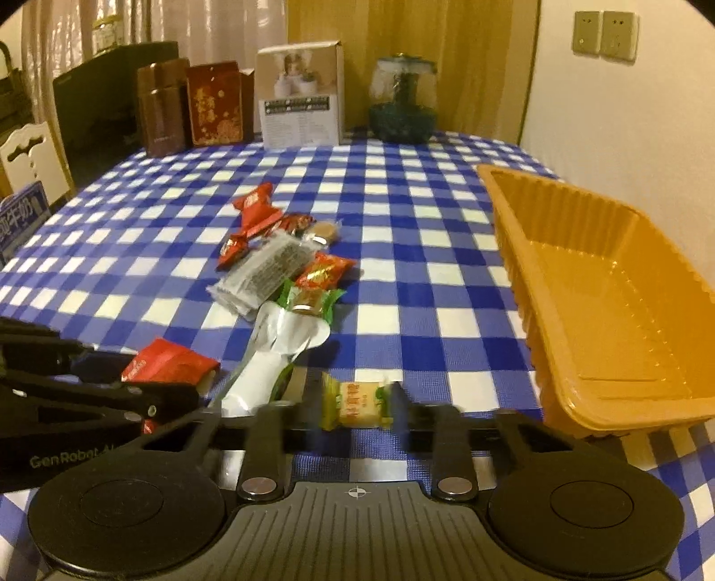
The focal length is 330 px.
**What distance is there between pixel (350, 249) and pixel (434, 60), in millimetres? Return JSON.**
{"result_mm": 518}

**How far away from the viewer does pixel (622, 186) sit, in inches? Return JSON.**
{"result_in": 13.1}

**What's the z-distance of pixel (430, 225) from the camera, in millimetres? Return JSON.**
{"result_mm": 319}

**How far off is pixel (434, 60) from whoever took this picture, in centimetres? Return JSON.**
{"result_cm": 51.1}

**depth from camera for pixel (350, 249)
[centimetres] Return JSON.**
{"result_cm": 28.4}

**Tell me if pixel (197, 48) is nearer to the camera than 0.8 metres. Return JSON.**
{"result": false}

